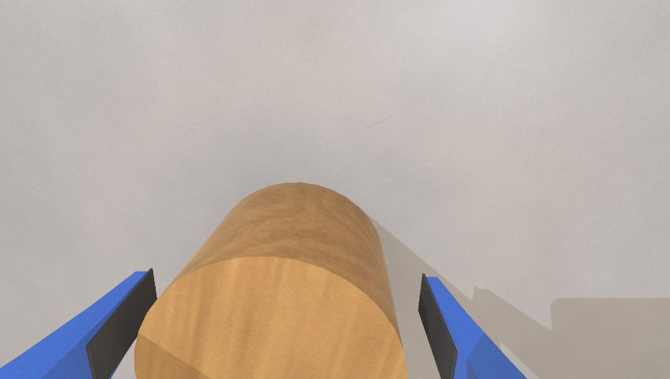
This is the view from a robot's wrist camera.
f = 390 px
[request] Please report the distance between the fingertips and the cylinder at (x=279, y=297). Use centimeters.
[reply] It measures 2.5 cm.
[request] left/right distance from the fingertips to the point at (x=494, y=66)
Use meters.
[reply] Probably 0.061 m to the right.
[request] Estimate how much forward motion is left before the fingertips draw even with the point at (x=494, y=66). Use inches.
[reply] That'd be 1.3 in.
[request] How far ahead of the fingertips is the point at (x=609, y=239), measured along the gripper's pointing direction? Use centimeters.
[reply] That'd be 2.8 cm.
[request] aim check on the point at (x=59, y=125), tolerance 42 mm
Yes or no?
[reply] No
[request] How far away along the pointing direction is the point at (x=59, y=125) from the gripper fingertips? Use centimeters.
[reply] About 3.7 cm along the axis.
